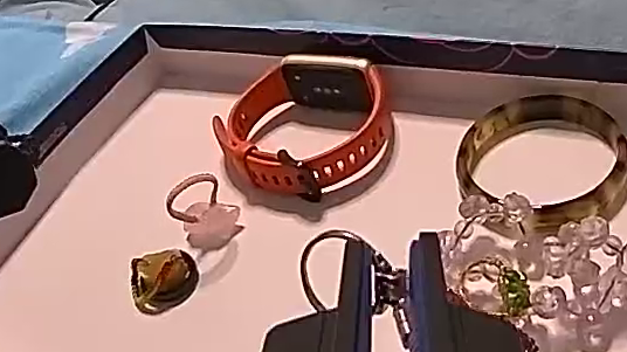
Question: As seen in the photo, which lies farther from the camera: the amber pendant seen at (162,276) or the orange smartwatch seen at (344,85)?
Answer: The orange smartwatch

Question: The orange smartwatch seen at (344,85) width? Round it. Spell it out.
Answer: Seven centimetres

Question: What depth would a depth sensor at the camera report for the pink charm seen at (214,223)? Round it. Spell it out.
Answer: Twenty-six centimetres

